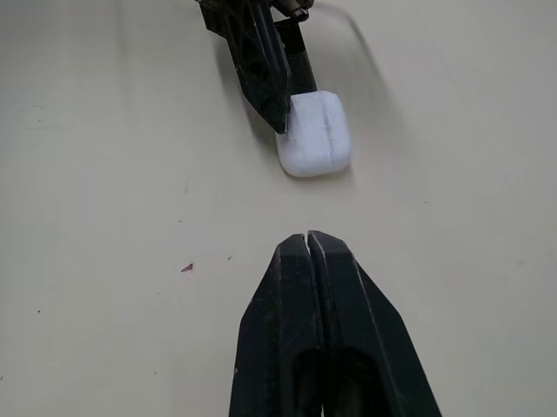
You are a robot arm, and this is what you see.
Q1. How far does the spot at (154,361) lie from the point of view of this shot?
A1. About 150 millimetres.

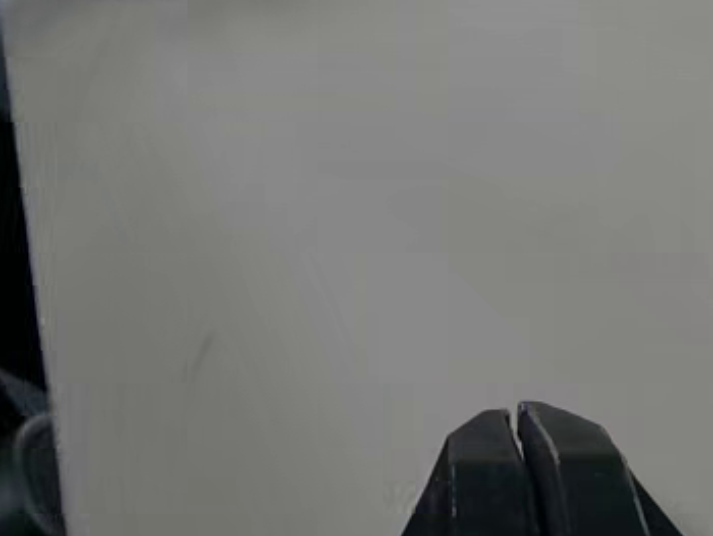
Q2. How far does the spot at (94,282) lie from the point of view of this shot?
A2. About 228 millimetres.

